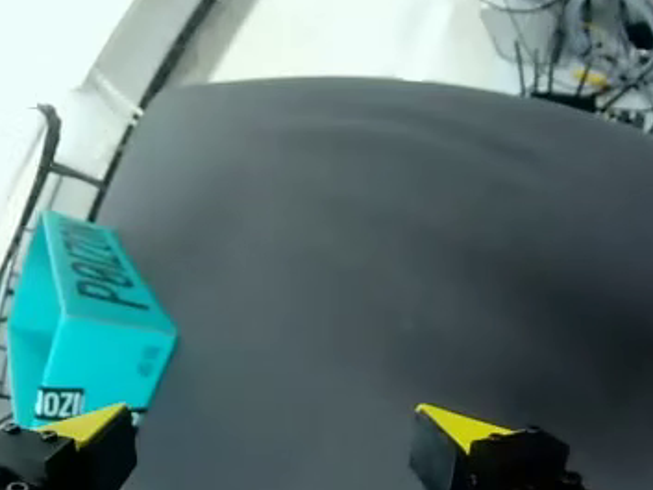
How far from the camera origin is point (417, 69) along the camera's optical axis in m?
1.32

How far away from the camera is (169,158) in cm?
64.3

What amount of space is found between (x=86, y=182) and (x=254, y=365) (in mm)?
2865

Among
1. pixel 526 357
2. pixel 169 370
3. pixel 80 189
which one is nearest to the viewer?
pixel 526 357

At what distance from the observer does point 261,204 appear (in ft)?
1.45

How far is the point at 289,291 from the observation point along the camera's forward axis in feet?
1.24

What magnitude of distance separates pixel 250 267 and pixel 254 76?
189.3 cm

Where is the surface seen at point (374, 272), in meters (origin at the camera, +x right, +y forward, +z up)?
(0.041, 0.328, -0.023)

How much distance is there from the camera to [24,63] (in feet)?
6.37

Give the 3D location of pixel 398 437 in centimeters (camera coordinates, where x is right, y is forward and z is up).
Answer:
(5.8, 26.8, -14.4)

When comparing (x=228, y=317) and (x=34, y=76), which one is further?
(x=34, y=76)

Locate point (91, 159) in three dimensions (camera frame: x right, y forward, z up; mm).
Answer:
(-1776, 2560, 683)

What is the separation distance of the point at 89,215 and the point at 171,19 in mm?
1756

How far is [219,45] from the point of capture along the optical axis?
8.114 feet

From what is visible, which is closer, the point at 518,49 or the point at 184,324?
the point at 184,324

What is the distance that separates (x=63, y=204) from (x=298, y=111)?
287.2 centimetres

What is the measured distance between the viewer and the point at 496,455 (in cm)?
6.6

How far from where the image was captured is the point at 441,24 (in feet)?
4.32

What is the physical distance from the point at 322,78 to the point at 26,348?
0.74 metres

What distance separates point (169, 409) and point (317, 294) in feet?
0.87

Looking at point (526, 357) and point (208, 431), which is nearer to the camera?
point (526, 357)

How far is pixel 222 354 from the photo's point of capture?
1.343 ft

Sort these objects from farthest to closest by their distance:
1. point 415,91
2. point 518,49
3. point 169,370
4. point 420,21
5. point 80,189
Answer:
point 80,189 > point 420,21 > point 518,49 > point 169,370 > point 415,91
